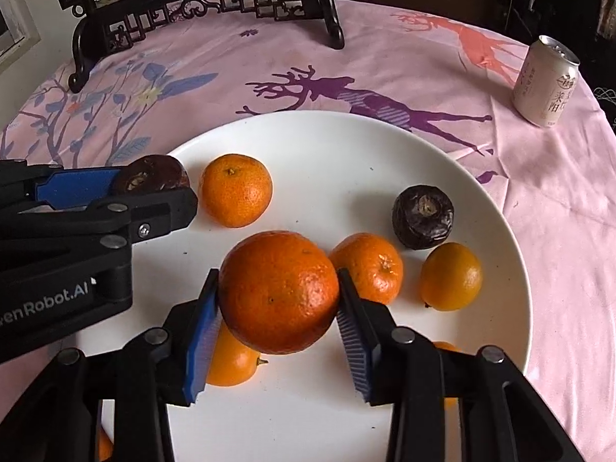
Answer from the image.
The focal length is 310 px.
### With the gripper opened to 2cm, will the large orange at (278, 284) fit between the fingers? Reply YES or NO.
NO

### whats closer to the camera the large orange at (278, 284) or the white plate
large orange

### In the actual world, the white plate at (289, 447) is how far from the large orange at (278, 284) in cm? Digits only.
10.2

